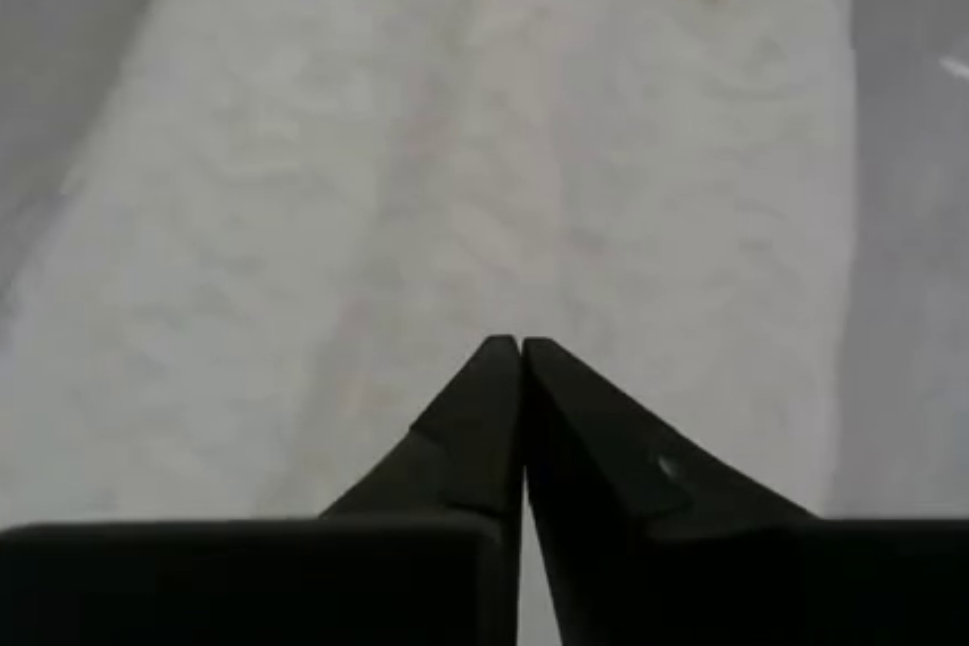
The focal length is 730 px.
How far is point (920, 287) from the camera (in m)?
0.248
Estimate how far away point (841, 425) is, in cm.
22.4
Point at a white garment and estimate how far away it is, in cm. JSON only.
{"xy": [477, 118], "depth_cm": 23.8}
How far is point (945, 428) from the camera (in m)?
0.232
